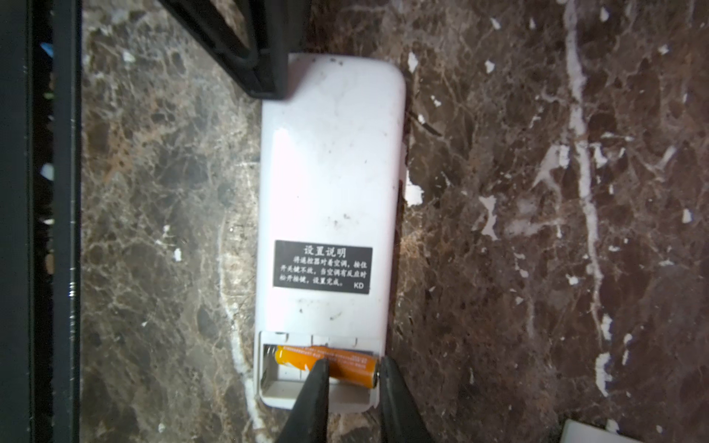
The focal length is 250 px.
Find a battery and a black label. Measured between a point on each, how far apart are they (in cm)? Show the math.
Battery: at (353, 366), depth ~ 9.3 cm
Black label: at (316, 266), depth ~ 9.3 cm
Offset across the image ~ 3.7 cm
Depth offset = 9.3 - 9.3 = 0.0 cm
Total distance = sqrt(offset across the image**2 + depth offset**2) = sqrt(3.7**2 + 0.0**2) = 3.7 cm
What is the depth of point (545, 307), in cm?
11.8
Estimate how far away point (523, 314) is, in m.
0.118
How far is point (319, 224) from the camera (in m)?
0.092
